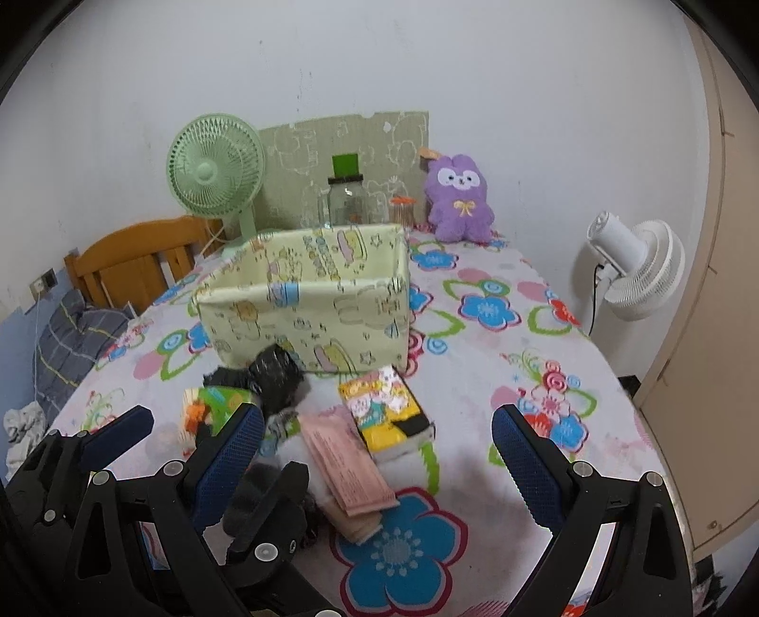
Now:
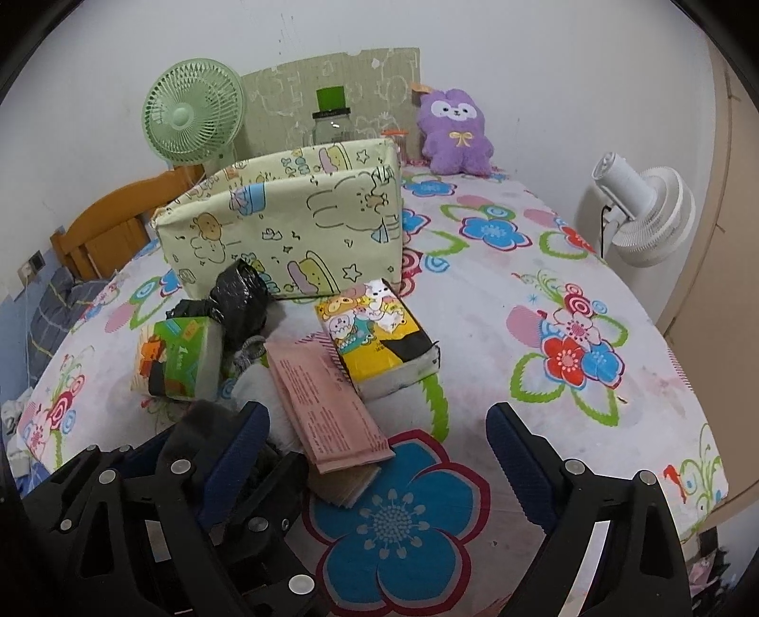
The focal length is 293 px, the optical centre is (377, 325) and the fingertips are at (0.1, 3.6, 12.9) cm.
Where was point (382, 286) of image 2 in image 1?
[391, 371]
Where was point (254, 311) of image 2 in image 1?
[288, 388]
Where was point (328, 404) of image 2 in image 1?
[352, 467]
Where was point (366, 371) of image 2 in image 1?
[380, 444]
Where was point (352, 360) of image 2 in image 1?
[369, 435]
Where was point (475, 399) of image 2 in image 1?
[460, 465]
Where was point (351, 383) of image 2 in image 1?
[368, 451]
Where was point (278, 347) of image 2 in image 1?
[310, 420]
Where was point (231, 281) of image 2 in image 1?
[269, 362]
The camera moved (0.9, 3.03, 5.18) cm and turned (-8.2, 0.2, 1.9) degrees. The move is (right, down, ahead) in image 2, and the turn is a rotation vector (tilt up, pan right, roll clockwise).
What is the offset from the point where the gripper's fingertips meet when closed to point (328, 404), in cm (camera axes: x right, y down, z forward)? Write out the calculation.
Match in image 1: (352, 467)
Lens distortion: small
Without the rotation = (352, 467) rotated by (8.2, -0.2, -1.9) degrees = (356, 419)
Disparity in x = 356 - 328 = 28 px
Pixels from centre = 356 - 377 = -21 px
Depth = (focal length * move right - pixels from centre * move ahead) / disparity = (293 * 0.9 - (-21) * 5.18) / 28 = (263.7 - (-108.78)) / 28 = 372.48 / 28 = 13.3 cm
Right of the camera = (x - centre x) * depth / focal length = (328 - 377) * 13.3 / 293 = -2.2 cm
Down from the camera = (y - centre y) * depth / focal length = (404 - 325) * 13.3 / 293 = 3.6 cm
From the fingertips = (right, down, depth) - fingertips = (-2.2, 3.6, 13.3) - (0.1, 3.6, 12.9) = (-2.3, 0.0, 0.4) cm
Would the fingertips close on that exact spot? maybe
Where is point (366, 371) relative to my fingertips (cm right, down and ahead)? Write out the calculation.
Match in image 1: (380, 444)
Lens distortion: too large to triangulate
Depth by eye ≈ 14.7 cm
Right of the camera = (x - centre x) * depth / focal length = (366 - 377) * 14.7 / 293 = -0.6 cm
Down from the camera = (y - centre y) * depth / focal length = (371 - 325) * 14.7 / 293 = 2.3 cm
From the fingertips = (right, down, depth) - fingertips = (-0.6, 2.3, 14.7) - (0.1, 3.6, 12.9) = (-0.7, -1.3, 1.8) cm
Would the fingertips close on that exact spot? no
